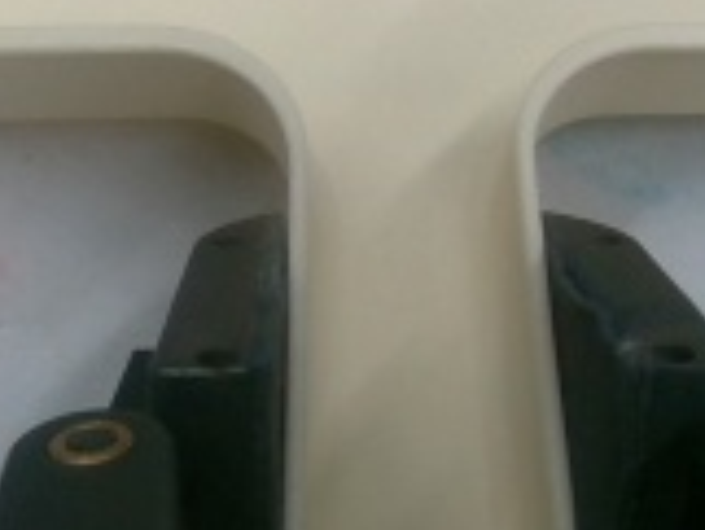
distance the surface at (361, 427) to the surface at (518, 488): 1.7cm.
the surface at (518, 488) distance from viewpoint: 9.4cm.
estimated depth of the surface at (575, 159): 12.7cm.
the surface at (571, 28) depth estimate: 11.6cm.
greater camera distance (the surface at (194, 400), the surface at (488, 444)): The surface at (488, 444).
